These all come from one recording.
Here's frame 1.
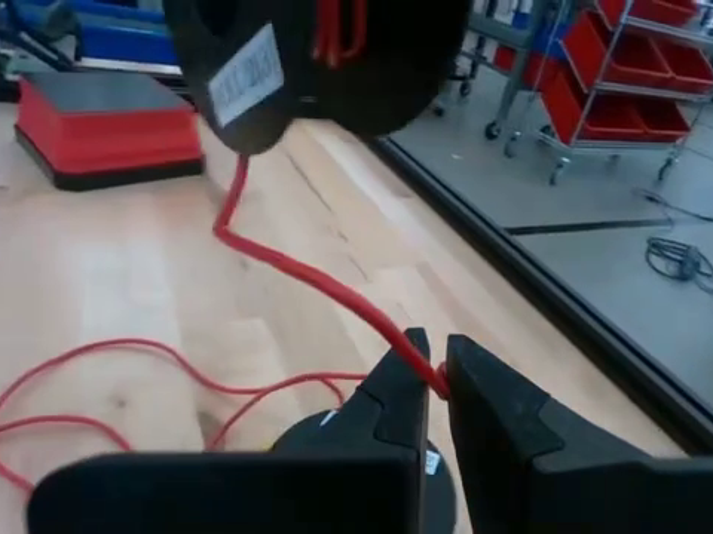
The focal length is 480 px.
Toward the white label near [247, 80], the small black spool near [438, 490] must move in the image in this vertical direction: up.
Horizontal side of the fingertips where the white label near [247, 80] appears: left
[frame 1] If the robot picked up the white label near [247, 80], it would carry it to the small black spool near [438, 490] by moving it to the right in the frame.
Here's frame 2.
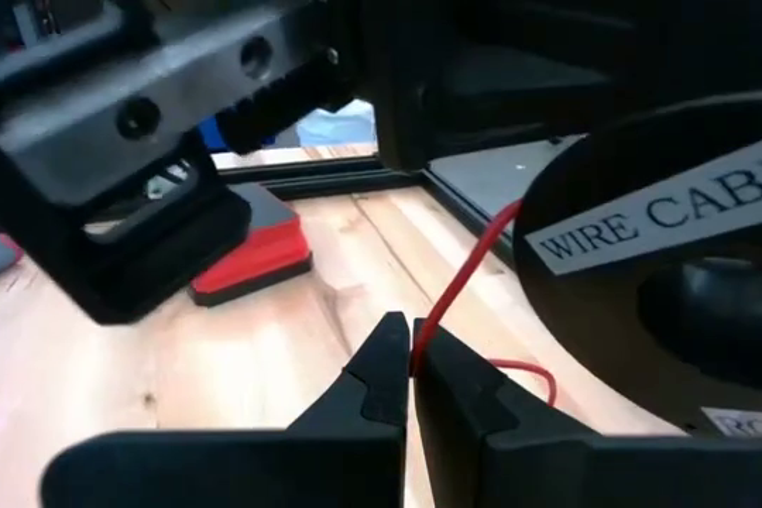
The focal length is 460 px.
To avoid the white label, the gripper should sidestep left.
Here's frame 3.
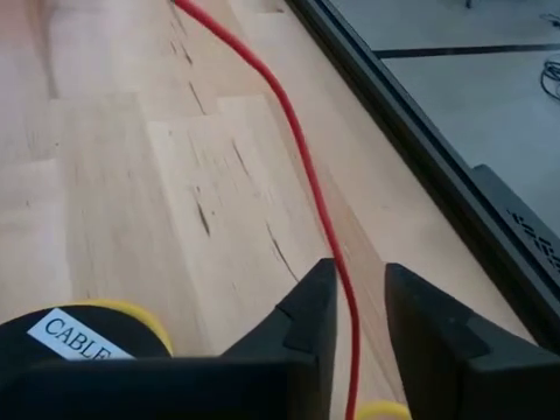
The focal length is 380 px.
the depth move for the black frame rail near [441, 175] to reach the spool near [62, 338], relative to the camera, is closer
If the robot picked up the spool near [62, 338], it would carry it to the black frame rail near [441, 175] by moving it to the right in the frame.
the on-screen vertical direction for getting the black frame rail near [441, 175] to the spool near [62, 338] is down
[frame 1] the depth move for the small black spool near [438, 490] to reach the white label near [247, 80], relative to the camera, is closer
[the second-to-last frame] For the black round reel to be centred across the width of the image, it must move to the left.
